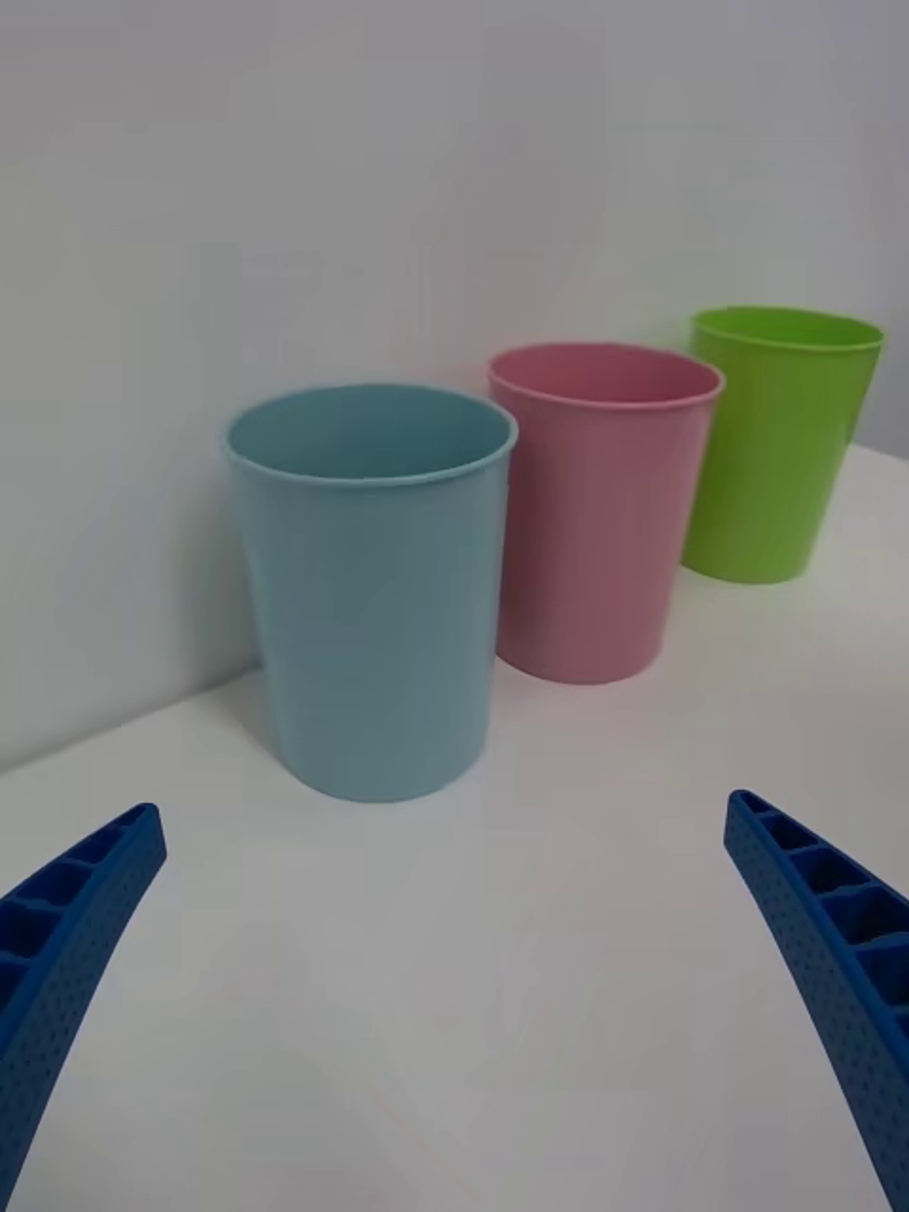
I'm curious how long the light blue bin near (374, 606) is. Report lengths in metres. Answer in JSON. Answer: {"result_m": 0.269}
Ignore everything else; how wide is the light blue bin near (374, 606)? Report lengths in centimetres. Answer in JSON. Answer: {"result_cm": 14.4}
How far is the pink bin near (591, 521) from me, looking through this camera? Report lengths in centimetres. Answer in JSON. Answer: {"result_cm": 50.5}
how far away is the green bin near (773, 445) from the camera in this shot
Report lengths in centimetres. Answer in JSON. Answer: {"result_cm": 64.0}
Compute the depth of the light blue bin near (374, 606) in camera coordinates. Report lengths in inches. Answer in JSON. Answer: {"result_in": 15.6}
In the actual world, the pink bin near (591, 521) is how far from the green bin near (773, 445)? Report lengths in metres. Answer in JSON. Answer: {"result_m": 0.242}
